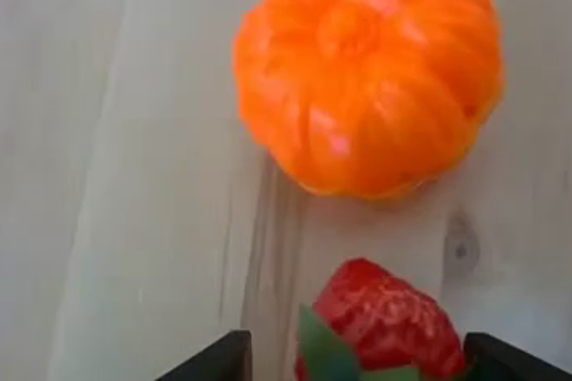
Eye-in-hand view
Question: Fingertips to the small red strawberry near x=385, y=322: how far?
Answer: 0.017 metres.

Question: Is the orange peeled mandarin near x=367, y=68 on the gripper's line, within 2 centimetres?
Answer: No.

